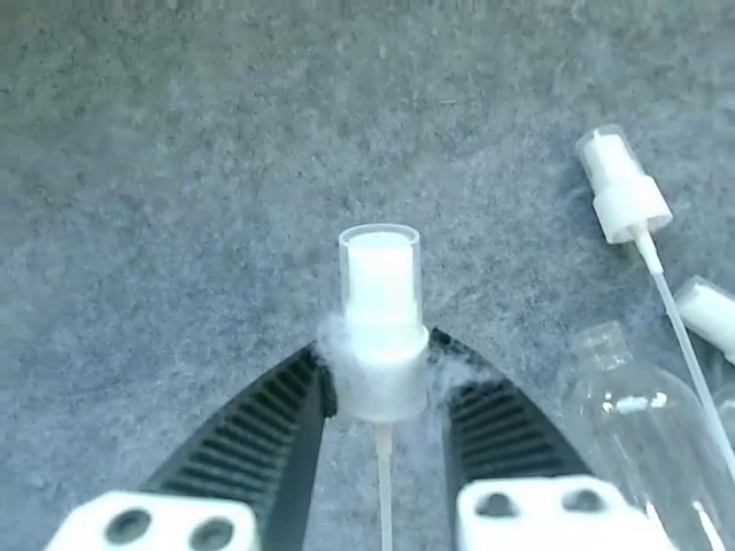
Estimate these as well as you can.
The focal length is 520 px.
Please tell me the depth of the surface at <226, 318> as seen from the camera. (Unit: cm) Answer: The surface at <226, 318> has a depth from the camera of 22.9 cm.
Say the depth of the surface at <113, 67>. (Unit: cm) Answer: The surface at <113, 67> lies at roughly 25.6 cm from the camera.
Calculate the distance from the surface at <595, 418> to the surface at <28, 160>. (Unit: cm) Answer: The surface at <28, 160> lies at a distance from the surface at <595, 418> of about 28.5 cm.
